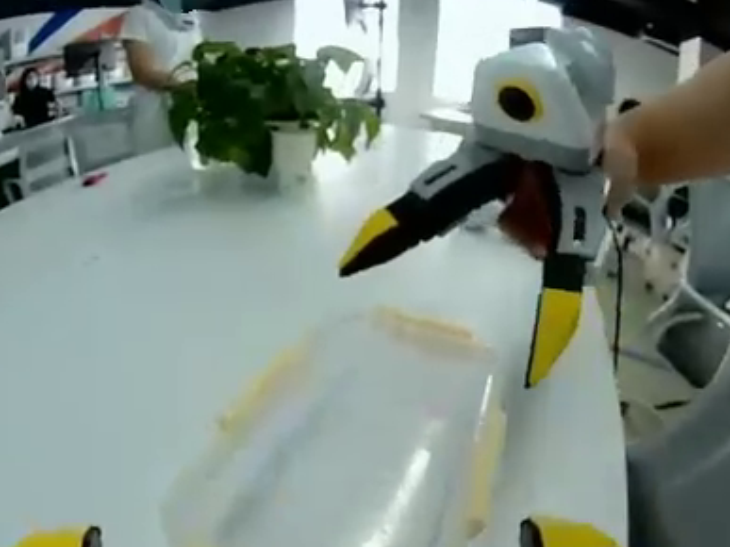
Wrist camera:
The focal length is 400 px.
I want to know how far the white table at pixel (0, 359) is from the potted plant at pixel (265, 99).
512 millimeters
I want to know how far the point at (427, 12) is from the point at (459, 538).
6025 millimeters
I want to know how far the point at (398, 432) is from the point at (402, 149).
1097 millimeters
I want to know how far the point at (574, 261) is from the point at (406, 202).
112 millimeters
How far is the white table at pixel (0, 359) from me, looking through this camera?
251 millimeters
